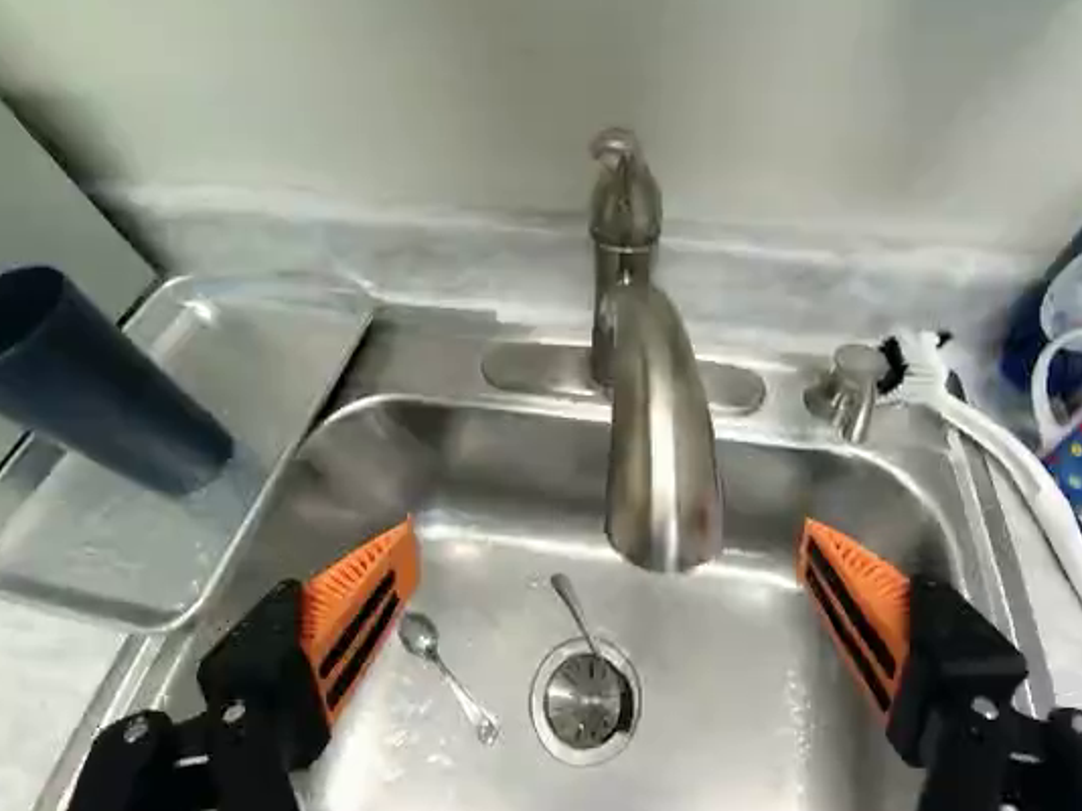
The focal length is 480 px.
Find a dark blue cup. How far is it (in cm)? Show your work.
Pixel: (92, 380)
Opposite edges: (57, 438), (114, 326)
Size in pixels = √((114 − 57)² + (438 − 326)²) = 126 px
Real size ≈ 8.1 cm
Distance = focal length × real size / size in pixels = 480 × 8.1 / 126 = 30.9 cm
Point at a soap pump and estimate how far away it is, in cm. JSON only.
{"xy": [856, 388], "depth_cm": 38.4}
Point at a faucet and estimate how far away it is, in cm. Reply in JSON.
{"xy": [661, 434], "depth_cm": 18.8}
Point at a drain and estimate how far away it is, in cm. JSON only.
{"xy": [586, 702], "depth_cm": 50.4}
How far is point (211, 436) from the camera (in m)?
0.389
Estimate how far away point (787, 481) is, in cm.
45.4
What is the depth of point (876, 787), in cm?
38.5
